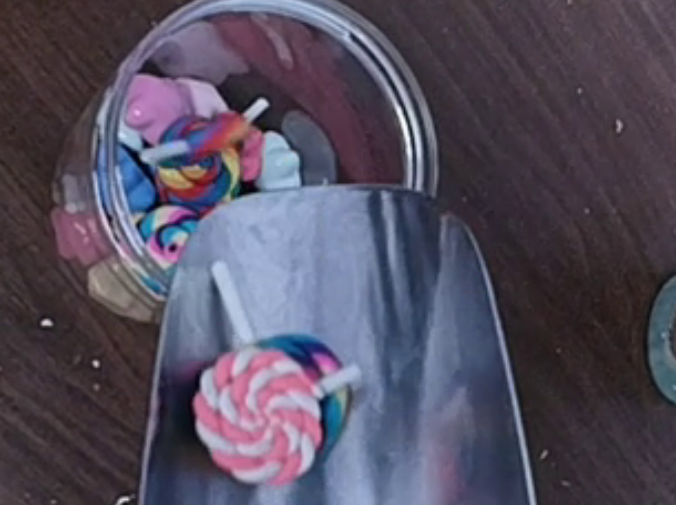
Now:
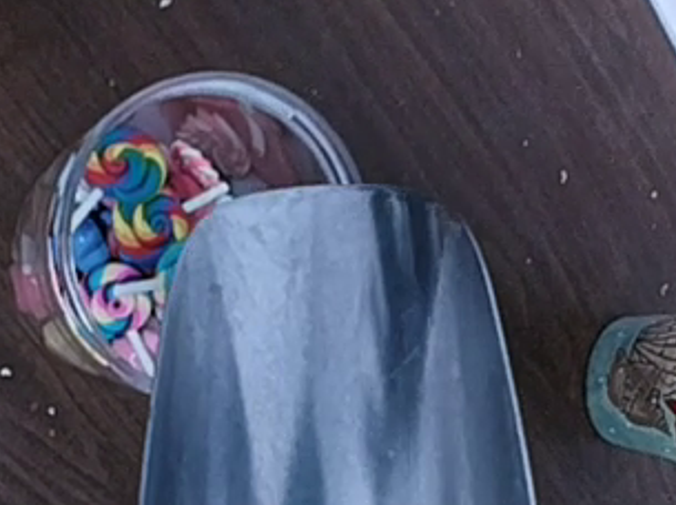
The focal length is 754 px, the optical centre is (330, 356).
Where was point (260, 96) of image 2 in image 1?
[314, 12]
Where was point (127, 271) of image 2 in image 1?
[179, 211]
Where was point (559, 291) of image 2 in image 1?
[618, 242]
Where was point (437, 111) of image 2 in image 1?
[489, 56]
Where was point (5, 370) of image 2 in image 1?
[46, 321]
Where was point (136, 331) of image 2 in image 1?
hidden
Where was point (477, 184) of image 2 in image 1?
[533, 131]
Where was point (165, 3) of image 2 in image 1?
out of view
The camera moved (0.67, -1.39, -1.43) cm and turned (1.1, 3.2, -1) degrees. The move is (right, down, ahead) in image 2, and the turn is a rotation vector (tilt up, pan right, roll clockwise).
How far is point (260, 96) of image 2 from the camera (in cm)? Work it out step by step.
Same point in image 1: (314, 12)
Lens distortion: too large to triangulate
Depth by eye: about 18.9 cm
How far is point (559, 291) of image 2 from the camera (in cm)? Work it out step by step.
Same point in image 1: (618, 242)
Lens distortion: too large to triangulate
Depth by eye: about 38.5 cm
